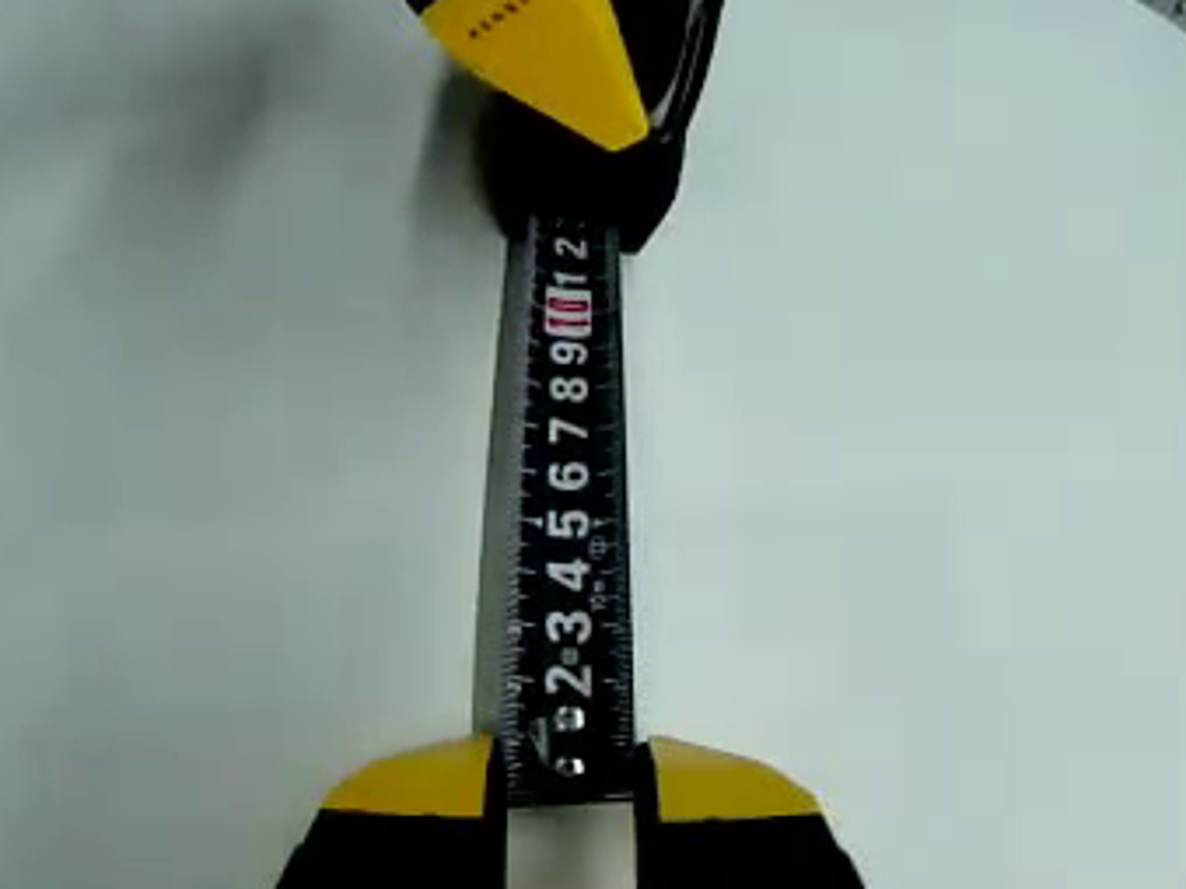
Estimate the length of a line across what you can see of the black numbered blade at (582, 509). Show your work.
Actual size ~ 2.2 cm
Opposite edges: (509, 511), (624, 509)
Size in the image = sqrt((624 - 509)**2 + (511 - 509)**2) = 115 px
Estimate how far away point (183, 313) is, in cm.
16.0
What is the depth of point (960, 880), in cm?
12.2
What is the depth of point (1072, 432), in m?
0.190
